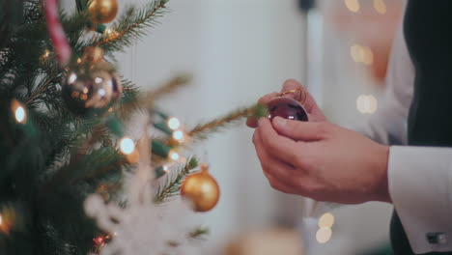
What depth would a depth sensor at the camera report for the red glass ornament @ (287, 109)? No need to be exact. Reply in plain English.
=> It's about 68 cm away.
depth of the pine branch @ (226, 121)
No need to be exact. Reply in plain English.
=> Roughly 62 cm.
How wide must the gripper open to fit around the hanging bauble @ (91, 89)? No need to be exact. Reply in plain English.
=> 6 cm
